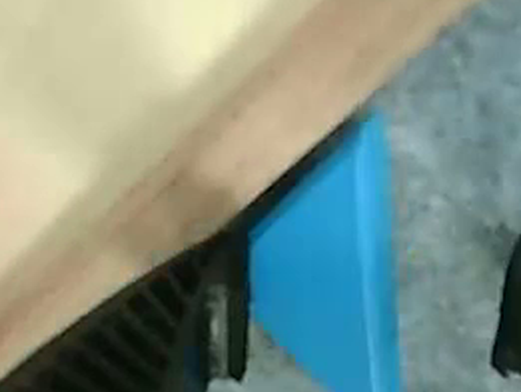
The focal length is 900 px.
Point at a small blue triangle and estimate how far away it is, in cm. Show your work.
Pixel: (322, 255)
Opposite edges: (252, 285), (394, 277)
Size in the image = √((394 − 252)² + (285 − 277)²) = 142 px
Real size ≈ 1.9 cm
Depth = focal length × real size ÷ size in the image = 900 × 1.9 ÷ 142 = 12.0 cm
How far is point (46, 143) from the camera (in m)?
0.118
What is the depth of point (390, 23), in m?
0.101
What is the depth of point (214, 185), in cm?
11.3
